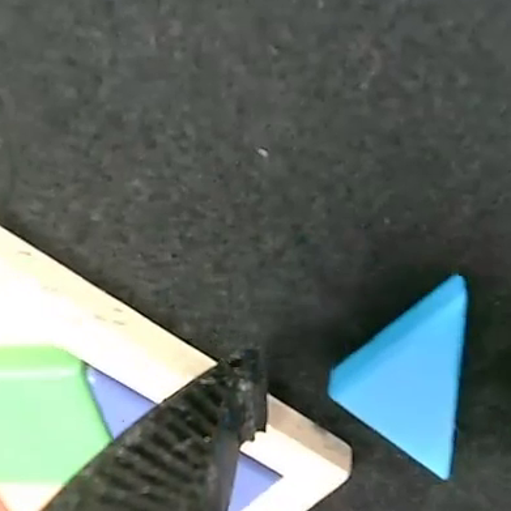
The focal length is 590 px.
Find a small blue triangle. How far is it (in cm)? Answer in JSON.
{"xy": [395, 384], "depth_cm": 11.8}
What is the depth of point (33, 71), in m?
0.10
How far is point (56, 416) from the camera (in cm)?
12.9
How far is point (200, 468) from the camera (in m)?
0.10
